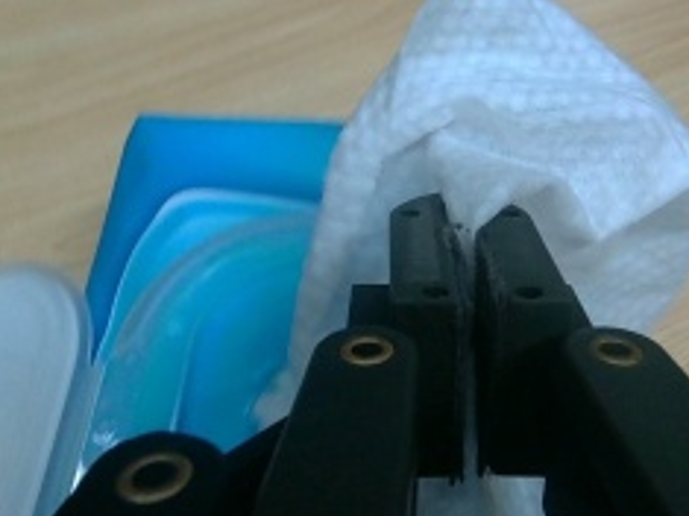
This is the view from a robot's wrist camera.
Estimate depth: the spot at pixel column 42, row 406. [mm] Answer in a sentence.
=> Along the camera's viewing axis, the spot at pixel column 42, row 406 is 144 mm out.
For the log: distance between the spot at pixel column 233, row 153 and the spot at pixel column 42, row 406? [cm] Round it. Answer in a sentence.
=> The distance separating the spot at pixel column 233, row 153 and the spot at pixel column 42, row 406 is roughly 7 cm.
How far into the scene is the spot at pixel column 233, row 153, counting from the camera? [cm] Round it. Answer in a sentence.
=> The distance from the camera to the spot at pixel column 233, row 153 is 17 cm.
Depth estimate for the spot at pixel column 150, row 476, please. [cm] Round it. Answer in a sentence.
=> From the viewpoint of this photo, the spot at pixel column 150, row 476 is 6 cm away.
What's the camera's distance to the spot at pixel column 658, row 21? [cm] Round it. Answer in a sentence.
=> The distance between the lens and the spot at pixel column 658, row 21 is 30 cm.
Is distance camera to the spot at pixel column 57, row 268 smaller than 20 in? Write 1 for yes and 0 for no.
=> 1
